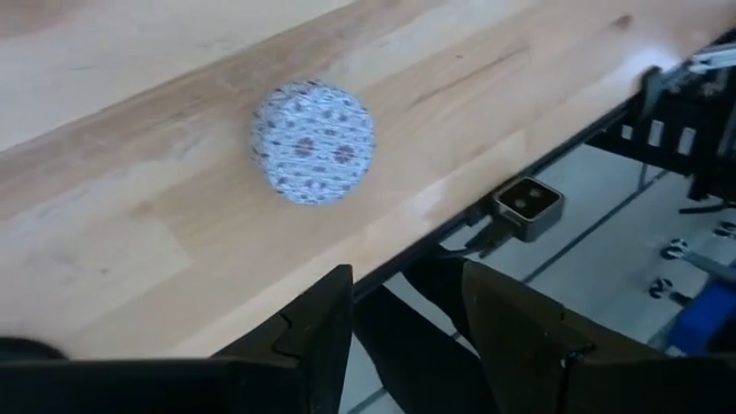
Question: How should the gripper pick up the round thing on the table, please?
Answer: Grip gently around its sides.

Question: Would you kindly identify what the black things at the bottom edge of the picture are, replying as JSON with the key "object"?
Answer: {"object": "gripper fingers"}

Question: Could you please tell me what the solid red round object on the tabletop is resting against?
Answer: The round object isn't solid red but whitish with dark spots, and it isn't resting against anything.

Question: Is the white puck at pixel (313,143)'s width under 100 mm?
Answer: yes

